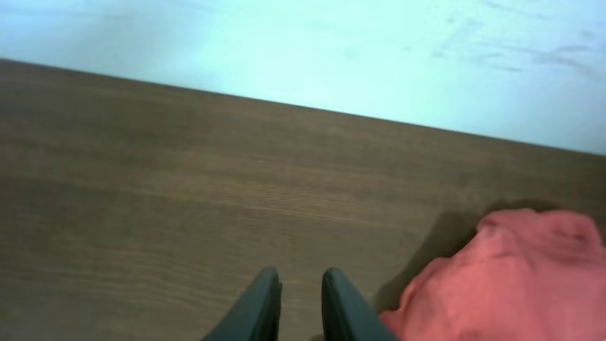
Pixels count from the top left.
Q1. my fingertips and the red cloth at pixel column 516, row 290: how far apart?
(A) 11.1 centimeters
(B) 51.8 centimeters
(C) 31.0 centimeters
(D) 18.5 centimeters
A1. (C) 31.0 centimeters

